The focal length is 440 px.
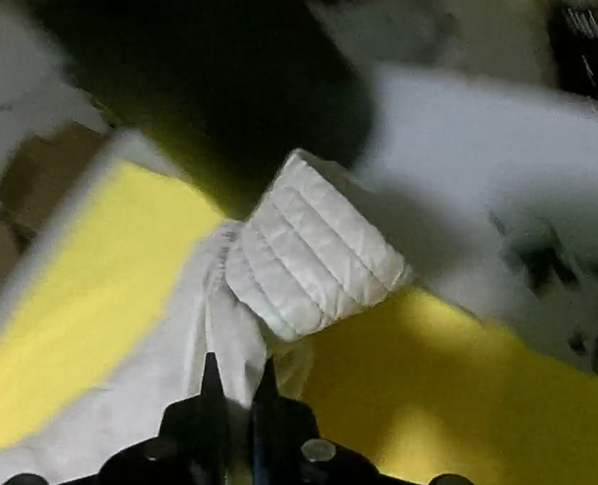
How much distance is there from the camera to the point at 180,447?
7.5 centimetres

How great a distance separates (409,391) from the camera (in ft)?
0.67

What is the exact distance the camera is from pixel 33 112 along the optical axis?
4.805 ft

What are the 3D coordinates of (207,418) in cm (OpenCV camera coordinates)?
(-1.9, 3.8, 8.6)

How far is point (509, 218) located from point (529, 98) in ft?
0.34

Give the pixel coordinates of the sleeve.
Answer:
(232, 332)

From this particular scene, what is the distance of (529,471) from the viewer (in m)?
0.15

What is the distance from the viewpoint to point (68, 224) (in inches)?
21.20

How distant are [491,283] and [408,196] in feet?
0.28

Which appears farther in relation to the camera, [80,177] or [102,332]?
[80,177]

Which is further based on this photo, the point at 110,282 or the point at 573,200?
the point at 110,282

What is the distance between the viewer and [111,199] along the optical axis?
0.50 metres

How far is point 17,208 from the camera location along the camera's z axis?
1.14 m

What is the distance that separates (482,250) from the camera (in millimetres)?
236

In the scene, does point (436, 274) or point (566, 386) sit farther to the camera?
point (436, 274)

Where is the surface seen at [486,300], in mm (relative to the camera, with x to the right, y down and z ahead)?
(102, 30, 218)

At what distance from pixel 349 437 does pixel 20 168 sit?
5.125ft

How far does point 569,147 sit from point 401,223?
12.5cm
